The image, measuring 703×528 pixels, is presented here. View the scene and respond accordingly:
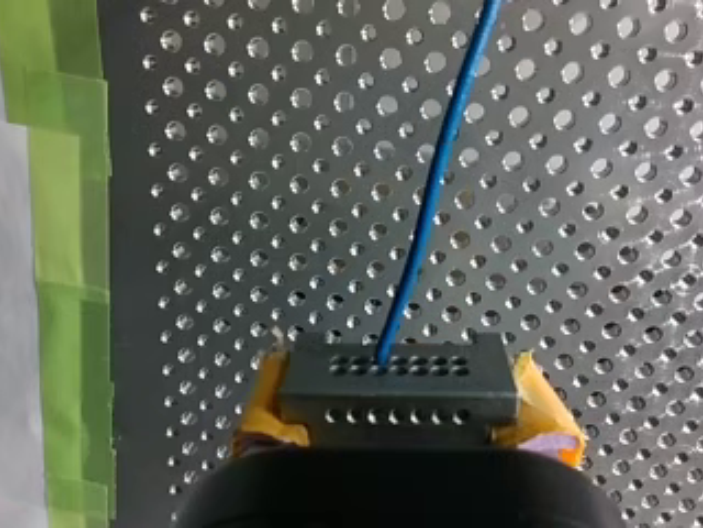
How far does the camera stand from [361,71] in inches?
11.82

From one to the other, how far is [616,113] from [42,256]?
0.957ft

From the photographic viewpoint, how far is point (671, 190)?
0.30 m

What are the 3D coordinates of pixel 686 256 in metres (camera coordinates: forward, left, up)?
(0.307, -0.159, 0.004)

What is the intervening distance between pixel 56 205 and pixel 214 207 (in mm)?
81

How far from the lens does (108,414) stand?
0.38 m

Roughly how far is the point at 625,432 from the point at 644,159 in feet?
0.48

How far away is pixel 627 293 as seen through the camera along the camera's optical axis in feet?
1.05

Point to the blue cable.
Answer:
(431, 201)

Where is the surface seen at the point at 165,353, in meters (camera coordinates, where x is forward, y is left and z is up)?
(0.365, 0.100, -0.048)

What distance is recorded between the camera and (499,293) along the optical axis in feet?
1.07

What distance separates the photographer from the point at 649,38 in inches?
10.97

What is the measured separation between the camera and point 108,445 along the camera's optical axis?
39.2 cm

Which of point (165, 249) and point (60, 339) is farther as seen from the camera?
point (60, 339)

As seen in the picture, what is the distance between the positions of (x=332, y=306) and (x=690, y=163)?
184 mm

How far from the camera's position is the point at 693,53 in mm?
281

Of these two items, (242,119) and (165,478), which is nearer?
(242,119)

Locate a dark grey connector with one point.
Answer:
(398, 370)

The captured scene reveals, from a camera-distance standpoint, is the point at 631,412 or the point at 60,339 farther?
the point at 60,339
